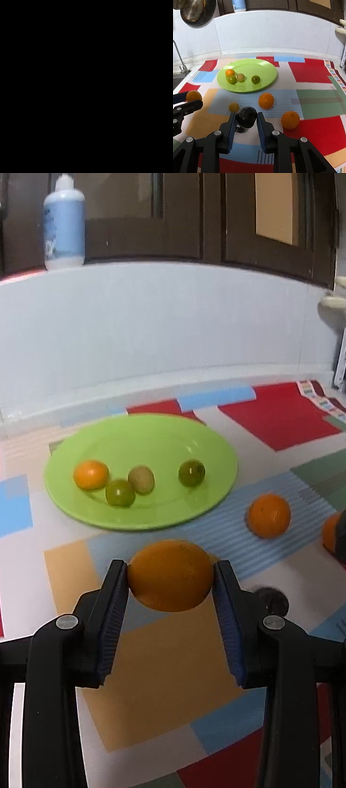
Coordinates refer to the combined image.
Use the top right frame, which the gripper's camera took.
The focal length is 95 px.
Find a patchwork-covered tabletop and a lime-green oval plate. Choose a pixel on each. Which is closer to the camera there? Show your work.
Patchwork-covered tabletop: at (314, 128), depth ≈ 16.5 cm
Lime-green oval plate: at (265, 69), depth ≈ 35.6 cm
Comparison: 16.5 < 35.6
Closer to the camera: patchwork-covered tabletop
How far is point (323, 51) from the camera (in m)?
0.35
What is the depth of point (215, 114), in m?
0.24
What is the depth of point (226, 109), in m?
0.25
